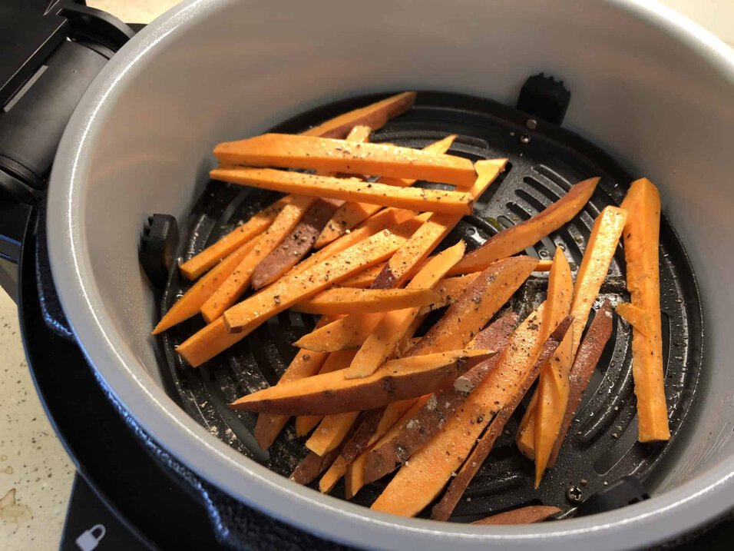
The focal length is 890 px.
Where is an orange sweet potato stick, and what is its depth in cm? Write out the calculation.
Pixel: (347, 188)
Edges: (211, 172), (471, 204)
Size in the image = sqrt((471 - 211)^2 + (204 - 172)^2) = 262 px
Actual size ≈ 11.0 cm
Distance from the camera = focal length * actual size / size in the image = 890 * 11.0 / 262 = 37.4 cm
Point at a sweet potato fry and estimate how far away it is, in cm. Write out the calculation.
Pixel: (363, 388)
Edges: (234, 409), (490, 353)
Size in the image = sqrt((490 - 234)^2 + (409 - 353)^2) = 262 px
Actual size ≈ 9.3 cm
Distance from the camera = focal length * actual size / size in the image = 890 * 9.3 / 262 = 31.6 cm
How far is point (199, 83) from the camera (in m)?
0.393
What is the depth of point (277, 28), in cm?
40.5
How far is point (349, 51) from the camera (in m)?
0.425
